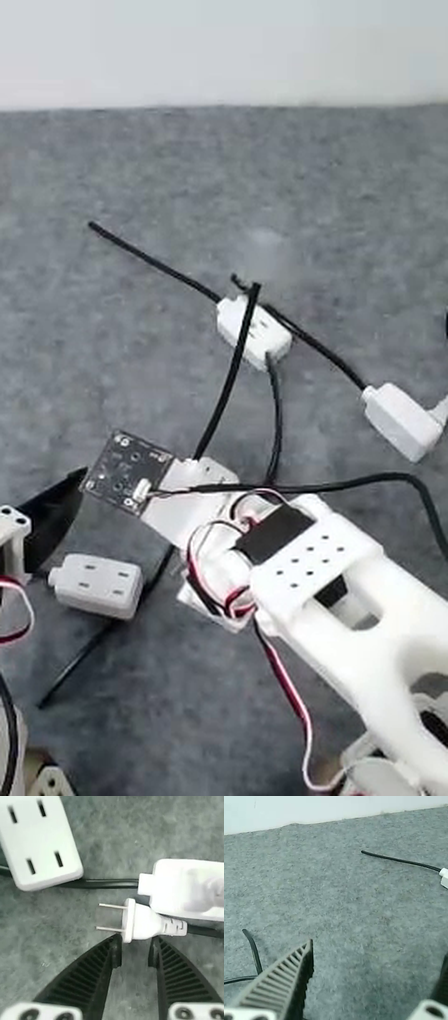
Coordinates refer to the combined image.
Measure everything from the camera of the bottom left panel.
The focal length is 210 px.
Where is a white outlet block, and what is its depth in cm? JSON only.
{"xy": [34, 838], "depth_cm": 9.1}
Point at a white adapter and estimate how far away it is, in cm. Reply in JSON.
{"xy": [200, 891], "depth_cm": 9.5}
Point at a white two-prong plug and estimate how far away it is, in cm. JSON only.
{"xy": [142, 925], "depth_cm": 11.1}
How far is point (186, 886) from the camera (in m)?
0.099
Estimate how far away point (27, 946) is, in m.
0.122
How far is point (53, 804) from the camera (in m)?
0.091
